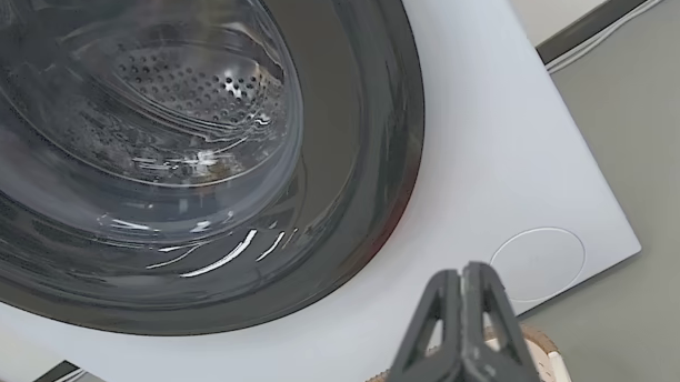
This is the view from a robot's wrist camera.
Input: I'd like to know the distance between the spot at pixel [183, 317] and the spot at pixel [645, 179]. Use inches.
Output: The spot at pixel [183, 317] and the spot at pixel [645, 179] are 21.4 inches apart.
Input: How much distance separates the camera from the spot at pixel [322, 161]? Use inches.
Output: The spot at pixel [322, 161] has a depth from the camera of 18.1 inches.
Input: The spot at pixel [335, 368] farther than the spot at pixel [137, 274] by? Use inches.
Output: With the spot at pixel [137, 274] set to zero depth, the spot at pixel [335, 368] sits at 4.4 inches.
Input: Is the spot at pixel [645, 179] farther from the camera than the spot at pixel [381, 158], or is it the other way around?
Output: Between the spot at pixel [645, 179] and the spot at pixel [381, 158], the greater distance from the camera belongs to the spot at pixel [645, 179].
Input: Depth estimate for the spot at pixel [183, 317], please. Use inches.
Output: The spot at pixel [183, 317] lies at roughly 22.7 inches from the camera.
